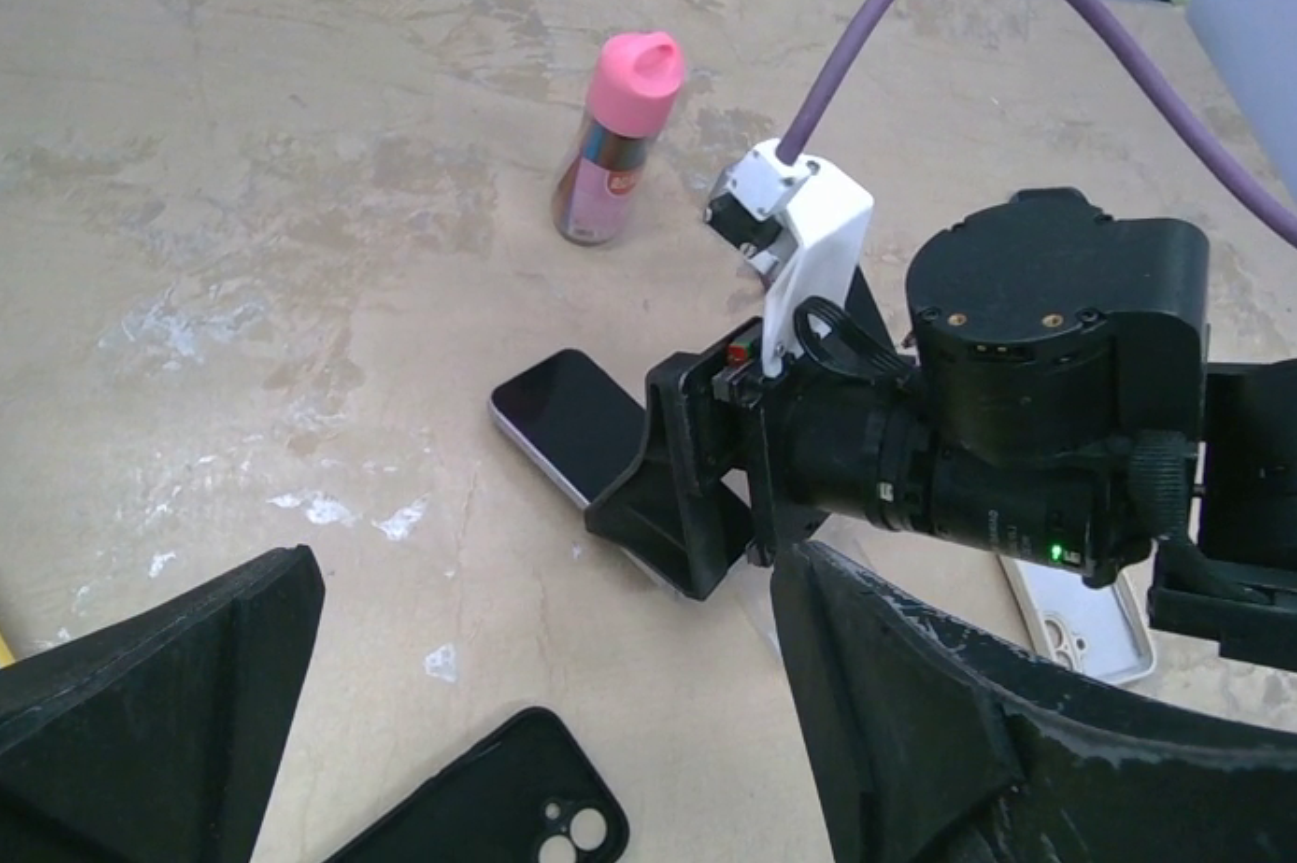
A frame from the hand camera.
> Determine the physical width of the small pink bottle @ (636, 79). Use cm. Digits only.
3.6
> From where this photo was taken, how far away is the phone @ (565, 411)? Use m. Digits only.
0.420
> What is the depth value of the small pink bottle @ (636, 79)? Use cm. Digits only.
37.5
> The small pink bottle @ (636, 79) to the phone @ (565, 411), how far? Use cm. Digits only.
16.5
